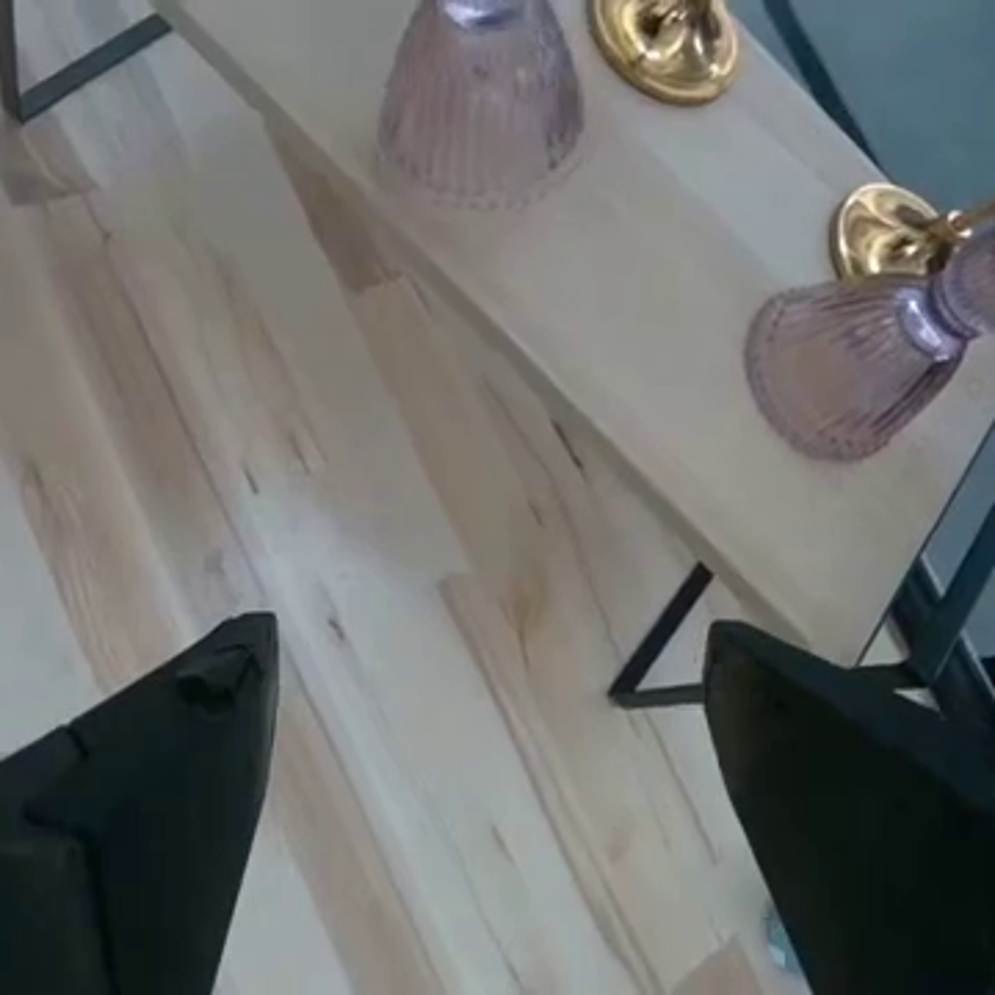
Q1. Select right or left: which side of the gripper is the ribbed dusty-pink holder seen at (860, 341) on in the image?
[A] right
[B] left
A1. A

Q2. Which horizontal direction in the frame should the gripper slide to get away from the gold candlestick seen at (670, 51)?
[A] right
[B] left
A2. B

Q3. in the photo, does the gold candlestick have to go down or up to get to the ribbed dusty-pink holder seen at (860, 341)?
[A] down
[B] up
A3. A

